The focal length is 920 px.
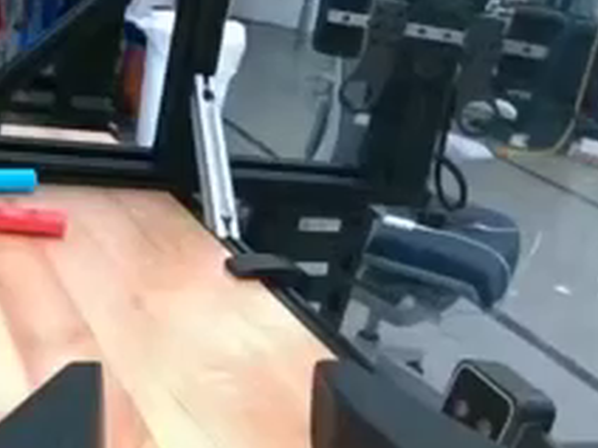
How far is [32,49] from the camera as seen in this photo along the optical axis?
0.726 m

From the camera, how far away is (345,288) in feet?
3.094

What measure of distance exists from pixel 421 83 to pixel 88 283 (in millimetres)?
437

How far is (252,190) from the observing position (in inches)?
33.79

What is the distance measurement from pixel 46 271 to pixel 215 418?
7.38 inches

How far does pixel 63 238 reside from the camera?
65.2 cm

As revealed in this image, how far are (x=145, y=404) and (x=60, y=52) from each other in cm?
38.0

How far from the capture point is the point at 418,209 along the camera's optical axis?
0.976 metres

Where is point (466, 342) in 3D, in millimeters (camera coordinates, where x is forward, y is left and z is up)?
(2769, -468, -345)

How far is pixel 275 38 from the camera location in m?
4.649

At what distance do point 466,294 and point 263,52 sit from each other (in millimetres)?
2931

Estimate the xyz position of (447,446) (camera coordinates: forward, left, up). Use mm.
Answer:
(84, -13, -20)

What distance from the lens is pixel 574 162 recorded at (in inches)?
180.61

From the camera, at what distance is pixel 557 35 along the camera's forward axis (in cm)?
465.8

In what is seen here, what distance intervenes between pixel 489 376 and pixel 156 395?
6.58 inches

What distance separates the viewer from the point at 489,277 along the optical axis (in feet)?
6.359

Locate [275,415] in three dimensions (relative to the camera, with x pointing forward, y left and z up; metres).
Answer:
(0.486, 0.014, -0.101)
